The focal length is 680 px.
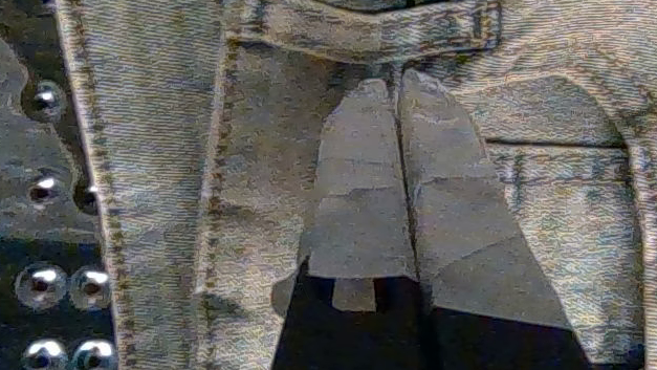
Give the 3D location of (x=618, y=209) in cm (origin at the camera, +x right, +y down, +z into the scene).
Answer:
(6.7, 0.5, 15.3)

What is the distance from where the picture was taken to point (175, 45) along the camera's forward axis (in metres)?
0.137

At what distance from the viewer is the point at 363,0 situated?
13.4 centimetres

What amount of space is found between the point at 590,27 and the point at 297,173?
73mm

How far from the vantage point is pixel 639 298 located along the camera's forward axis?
6.07 inches

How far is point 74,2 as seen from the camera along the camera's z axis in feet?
0.425

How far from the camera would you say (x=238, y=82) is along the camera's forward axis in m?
0.134

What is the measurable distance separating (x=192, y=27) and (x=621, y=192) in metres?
0.103

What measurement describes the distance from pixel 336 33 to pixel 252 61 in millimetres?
18

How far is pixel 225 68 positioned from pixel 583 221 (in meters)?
0.087

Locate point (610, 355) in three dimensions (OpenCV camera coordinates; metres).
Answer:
(0.065, 0.039, 0.156)

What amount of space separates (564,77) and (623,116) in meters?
0.016

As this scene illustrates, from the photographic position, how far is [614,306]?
0.155 meters

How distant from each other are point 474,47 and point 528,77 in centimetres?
1.7

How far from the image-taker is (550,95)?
0.154 m

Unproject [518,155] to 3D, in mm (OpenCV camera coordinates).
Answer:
(44, -7, 154)

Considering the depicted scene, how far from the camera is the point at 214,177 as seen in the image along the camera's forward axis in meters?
0.138

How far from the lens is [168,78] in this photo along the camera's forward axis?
13.8cm
